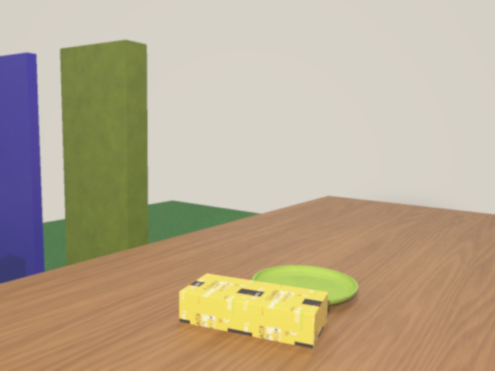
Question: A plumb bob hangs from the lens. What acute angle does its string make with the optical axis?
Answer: 83 deg

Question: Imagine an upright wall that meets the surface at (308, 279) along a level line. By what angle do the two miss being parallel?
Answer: 89 deg

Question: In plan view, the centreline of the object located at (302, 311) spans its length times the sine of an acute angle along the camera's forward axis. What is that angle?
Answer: 21 deg

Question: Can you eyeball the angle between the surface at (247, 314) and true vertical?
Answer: 0 deg

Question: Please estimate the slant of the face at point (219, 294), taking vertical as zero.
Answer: 89 deg

